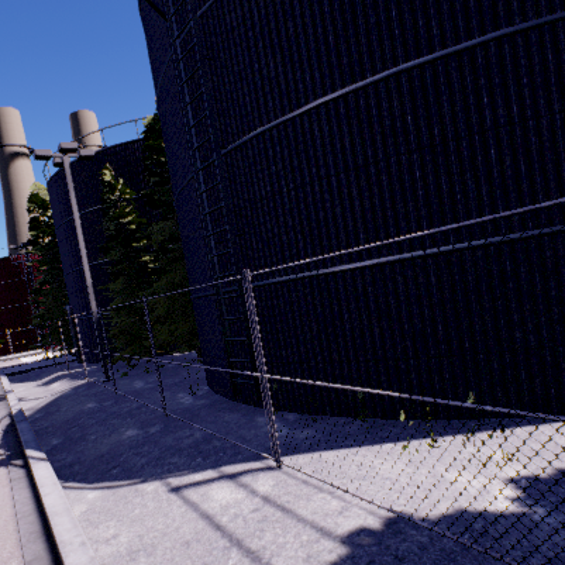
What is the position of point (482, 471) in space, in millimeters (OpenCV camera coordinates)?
(2571, 2486, 6035)

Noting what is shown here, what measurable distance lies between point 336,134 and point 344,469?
19.2 ft

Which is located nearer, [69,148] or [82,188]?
[69,148]

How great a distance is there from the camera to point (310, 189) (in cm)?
909

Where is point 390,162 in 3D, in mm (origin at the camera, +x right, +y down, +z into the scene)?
(1821, -2040, 8326)

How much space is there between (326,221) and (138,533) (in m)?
6.26

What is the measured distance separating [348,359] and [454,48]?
550cm

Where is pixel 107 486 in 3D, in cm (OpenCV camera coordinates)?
(-325, 379, 774)

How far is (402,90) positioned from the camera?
322 inches

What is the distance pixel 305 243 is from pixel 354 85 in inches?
115

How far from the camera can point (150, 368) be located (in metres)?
20.7

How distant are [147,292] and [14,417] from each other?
929 cm

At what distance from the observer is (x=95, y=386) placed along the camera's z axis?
58.4ft

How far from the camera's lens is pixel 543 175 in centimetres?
766

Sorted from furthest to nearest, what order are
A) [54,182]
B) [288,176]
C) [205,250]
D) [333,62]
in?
[54,182], [205,250], [288,176], [333,62]

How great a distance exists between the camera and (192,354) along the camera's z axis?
23.6 m

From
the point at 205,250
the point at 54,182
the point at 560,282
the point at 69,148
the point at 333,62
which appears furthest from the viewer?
the point at 54,182

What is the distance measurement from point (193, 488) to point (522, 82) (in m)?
8.12

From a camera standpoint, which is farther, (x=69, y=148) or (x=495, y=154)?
(x=69, y=148)

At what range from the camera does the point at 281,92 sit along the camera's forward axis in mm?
9287

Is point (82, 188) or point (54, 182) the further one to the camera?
point (54, 182)

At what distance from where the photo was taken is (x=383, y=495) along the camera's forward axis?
5.69 metres

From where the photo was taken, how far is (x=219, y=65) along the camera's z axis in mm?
10311
